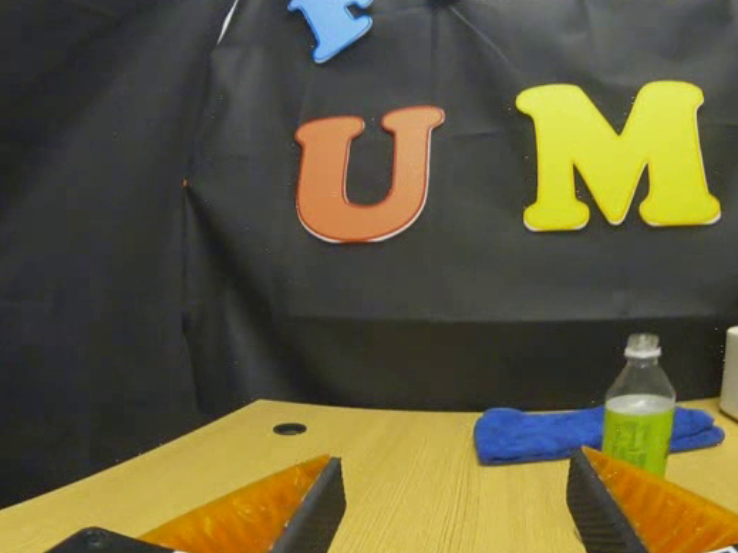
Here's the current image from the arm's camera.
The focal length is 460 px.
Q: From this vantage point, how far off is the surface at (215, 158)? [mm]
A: Roughly 944 mm from the viewpoint.
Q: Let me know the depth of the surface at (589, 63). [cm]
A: Close to 66.8 cm.
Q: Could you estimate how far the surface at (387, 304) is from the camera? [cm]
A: Maybe 78.5 cm.
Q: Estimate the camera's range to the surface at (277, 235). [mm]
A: Estimated at 881 mm.
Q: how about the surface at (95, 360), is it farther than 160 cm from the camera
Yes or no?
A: No
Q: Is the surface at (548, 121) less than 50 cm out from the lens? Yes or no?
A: No
